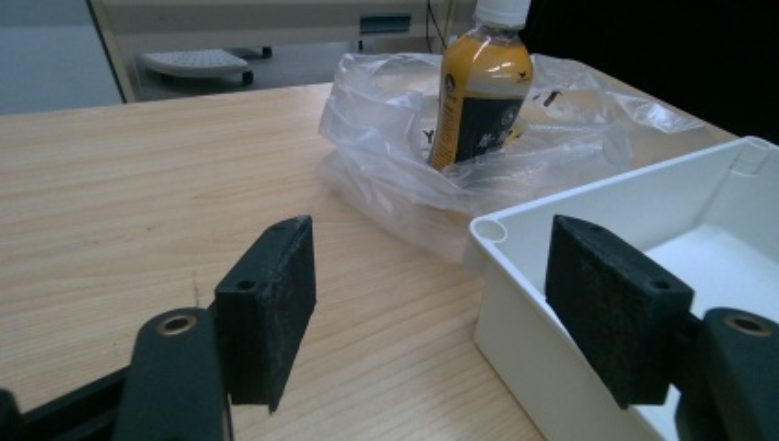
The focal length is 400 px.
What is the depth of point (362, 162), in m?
0.247
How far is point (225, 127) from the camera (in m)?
0.396
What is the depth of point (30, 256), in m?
0.255
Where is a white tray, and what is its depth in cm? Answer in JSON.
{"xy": [691, 206], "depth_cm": 32.3}
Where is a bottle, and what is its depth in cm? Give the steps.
Position in the image: (487, 65)
Endpoints: (441, 79), (527, 91)
Apparent size = √((527 − 441)² + (91 − 79)²) = 87 px
Actual size ≈ 5.3 cm
Distance = focal length × actual size / apparent size = 400 × 5.3 / 87 = 24.4 cm
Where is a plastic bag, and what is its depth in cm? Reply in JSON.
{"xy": [599, 105], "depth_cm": 37.7}
